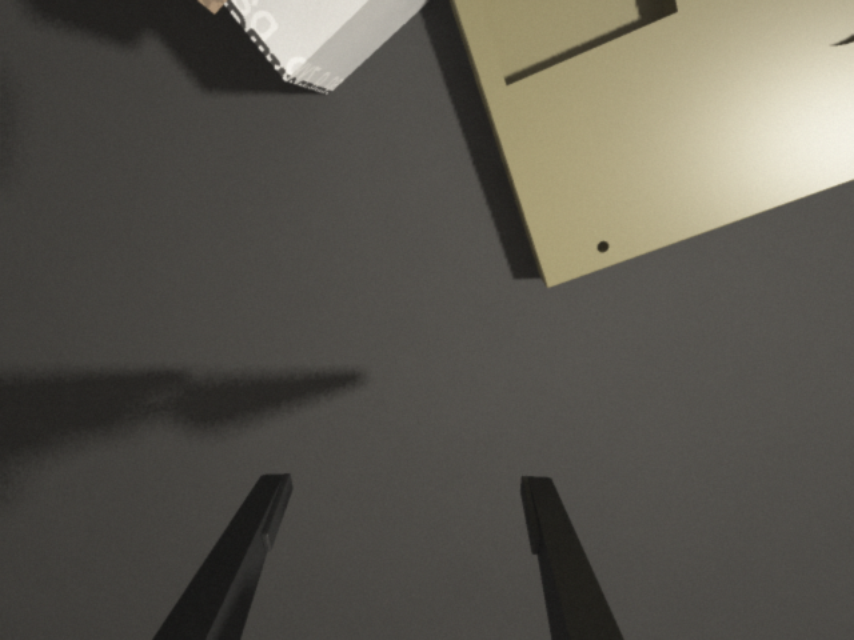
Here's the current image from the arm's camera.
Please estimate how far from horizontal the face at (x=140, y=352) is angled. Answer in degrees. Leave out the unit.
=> 0
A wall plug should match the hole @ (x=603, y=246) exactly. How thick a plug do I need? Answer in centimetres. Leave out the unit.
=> 0.4
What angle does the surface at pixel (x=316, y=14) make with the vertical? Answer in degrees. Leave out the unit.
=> 90
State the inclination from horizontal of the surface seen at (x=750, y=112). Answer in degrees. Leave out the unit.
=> 0
